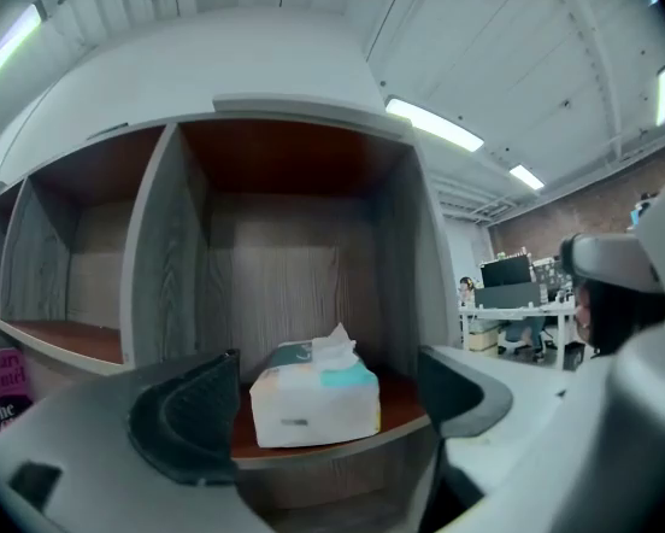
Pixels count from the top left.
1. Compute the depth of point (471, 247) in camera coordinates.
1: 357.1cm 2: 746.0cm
1
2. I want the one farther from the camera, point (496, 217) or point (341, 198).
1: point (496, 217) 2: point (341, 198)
1
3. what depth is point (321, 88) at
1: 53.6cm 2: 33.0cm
2
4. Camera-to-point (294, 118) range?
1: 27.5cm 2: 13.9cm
2
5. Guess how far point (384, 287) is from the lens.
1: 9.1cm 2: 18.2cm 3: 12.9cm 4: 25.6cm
4
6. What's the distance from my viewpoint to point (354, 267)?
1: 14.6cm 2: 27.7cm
2
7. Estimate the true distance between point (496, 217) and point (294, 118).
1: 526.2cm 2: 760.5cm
1
